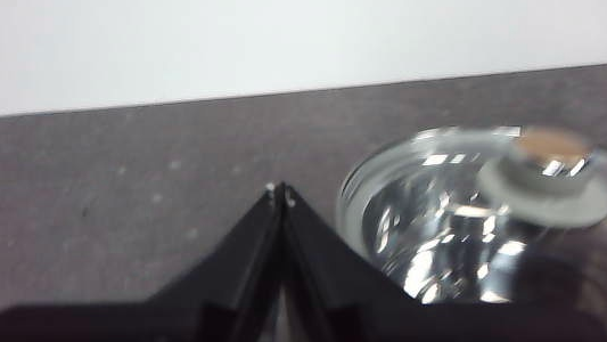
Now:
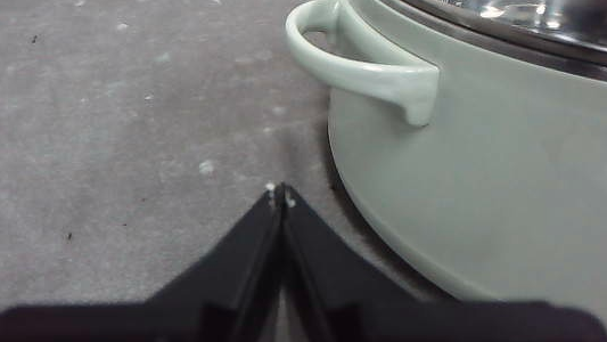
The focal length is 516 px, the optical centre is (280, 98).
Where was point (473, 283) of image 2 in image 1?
out of view
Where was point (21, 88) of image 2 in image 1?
[72, 270]
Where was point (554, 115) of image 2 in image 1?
out of view
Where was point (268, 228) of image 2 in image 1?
on the gripper
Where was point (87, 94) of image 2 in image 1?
[126, 277]
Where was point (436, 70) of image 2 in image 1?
out of view
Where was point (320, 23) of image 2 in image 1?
hidden
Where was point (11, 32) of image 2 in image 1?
[62, 206]
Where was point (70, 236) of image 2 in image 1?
out of view
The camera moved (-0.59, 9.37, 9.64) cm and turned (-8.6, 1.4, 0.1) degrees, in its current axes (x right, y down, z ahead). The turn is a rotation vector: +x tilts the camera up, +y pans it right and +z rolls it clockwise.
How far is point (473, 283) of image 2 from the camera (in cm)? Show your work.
In image 1: out of view, so can't triangulate
Depth ~ 20.7 cm
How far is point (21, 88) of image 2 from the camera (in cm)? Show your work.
In image 1: (72, 270)
Lens distortion: small
With the camera's turn undone = (72, 270) rotated by (8.6, -1.4, -0.1) degrees = (66, 189)
Parallax in y = 189 - 88 = 101 px
Pixels from centre = 189 - 98 = 91 px
Depth = (focal length * move down - pixels from centre * move ahead) / parallax = (516 * 9.37 - 91 * 9.64) / 101 = (4834.92 - 877.24) / 101 = 3957.68 / 101 = 39.2 cm
